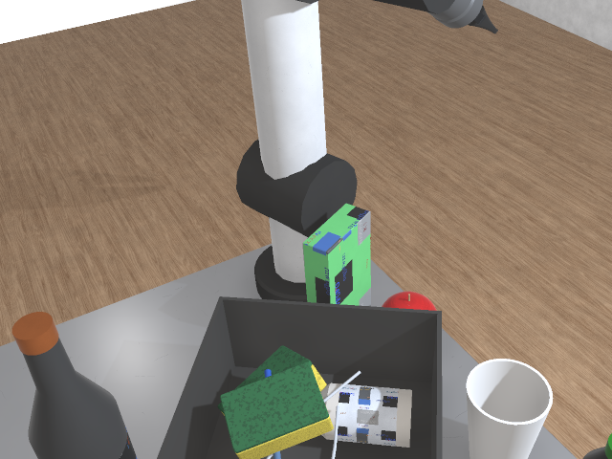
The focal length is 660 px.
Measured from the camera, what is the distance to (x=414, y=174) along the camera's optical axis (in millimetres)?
2809

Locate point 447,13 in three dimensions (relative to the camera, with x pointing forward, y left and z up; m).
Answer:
(0.949, -0.203, 0.311)

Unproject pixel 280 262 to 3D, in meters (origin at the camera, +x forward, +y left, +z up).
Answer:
(0.918, 0.035, -0.046)

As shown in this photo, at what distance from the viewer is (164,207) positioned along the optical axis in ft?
8.94

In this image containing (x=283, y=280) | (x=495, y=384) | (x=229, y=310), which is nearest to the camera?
(x=495, y=384)

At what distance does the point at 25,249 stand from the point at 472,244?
1.71m

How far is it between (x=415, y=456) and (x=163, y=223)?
6.718 feet

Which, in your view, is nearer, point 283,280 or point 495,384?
point 495,384

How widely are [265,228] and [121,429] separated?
199.5cm

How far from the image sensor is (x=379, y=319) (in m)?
0.76

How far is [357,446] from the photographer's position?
744 millimetres

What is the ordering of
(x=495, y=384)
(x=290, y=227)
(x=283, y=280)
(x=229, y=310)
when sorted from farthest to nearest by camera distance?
(x=283, y=280) > (x=290, y=227) > (x=229, y=310) > (x=495, y=384)

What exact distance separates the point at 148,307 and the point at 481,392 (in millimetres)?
489

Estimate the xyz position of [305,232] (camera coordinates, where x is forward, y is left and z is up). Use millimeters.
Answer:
(829, 1, -4)

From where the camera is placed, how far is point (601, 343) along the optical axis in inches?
78.22

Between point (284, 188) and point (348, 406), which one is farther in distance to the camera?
point (284, 188)

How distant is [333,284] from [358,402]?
141 mm

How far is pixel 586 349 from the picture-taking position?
1.97 meters

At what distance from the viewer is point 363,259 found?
834mm

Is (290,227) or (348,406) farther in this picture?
(290,227)

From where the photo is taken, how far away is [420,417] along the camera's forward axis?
0.77m

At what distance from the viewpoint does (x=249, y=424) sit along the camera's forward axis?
0.64m

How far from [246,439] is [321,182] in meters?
0.33
